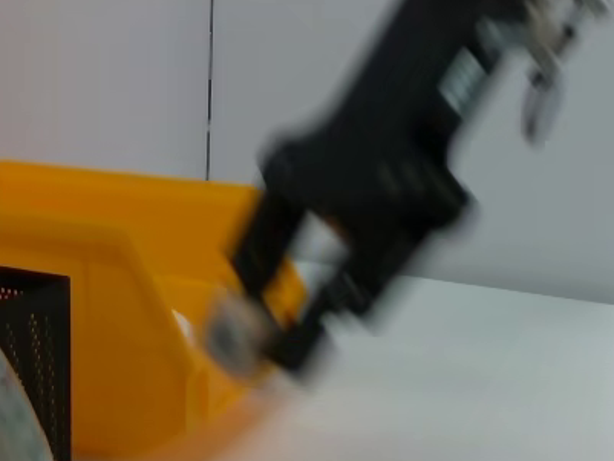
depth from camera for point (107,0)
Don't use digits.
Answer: seventy-five centimetres
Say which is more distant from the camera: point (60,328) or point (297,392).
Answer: point (297,392)
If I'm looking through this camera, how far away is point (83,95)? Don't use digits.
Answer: seventy-three centimetres
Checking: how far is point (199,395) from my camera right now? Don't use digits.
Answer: forty-three centimetres
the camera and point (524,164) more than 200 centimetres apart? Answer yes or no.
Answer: no
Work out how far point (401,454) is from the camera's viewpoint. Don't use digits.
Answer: forty-eight centimetres
